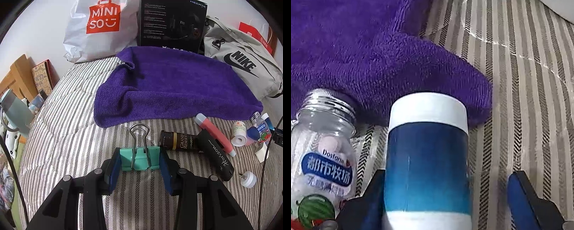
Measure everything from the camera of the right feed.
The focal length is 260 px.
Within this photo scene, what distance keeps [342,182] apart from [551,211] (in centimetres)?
8.2

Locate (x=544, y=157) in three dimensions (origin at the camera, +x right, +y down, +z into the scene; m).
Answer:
(0.057, 0.022, 0.125)

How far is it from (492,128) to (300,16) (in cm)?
18.9

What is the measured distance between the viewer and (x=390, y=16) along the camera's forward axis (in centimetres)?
18.6

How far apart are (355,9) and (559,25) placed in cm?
16.1

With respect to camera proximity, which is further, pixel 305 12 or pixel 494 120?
pixel 305 12

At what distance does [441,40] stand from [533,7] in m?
0.083

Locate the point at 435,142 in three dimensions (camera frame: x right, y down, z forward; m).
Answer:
(0.001, 0.010, 0.100)

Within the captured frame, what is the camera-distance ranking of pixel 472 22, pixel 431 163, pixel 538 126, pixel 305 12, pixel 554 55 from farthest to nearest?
pixel 305 12 > pixel 472 22 > pixel 554 55 > pixel 538 126 > pixel 431 163

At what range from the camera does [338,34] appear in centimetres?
18.2

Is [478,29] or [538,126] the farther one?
[478,29]

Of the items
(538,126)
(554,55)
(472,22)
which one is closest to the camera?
(538,126)

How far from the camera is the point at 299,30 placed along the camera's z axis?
0.192m

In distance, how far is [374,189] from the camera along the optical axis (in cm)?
10.0

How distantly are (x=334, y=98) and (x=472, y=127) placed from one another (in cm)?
7.1

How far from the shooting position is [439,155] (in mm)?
98

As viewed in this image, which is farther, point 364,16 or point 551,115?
point 364,16

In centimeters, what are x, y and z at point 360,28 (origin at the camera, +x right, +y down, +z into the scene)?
(-5.4, -6.3, 18.3)

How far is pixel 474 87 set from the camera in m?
0.132

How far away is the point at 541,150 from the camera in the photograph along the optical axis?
12.7cm

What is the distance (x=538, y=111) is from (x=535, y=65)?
34 mm

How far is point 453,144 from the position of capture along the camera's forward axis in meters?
0.102

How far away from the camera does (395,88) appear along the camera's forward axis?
0.399ft
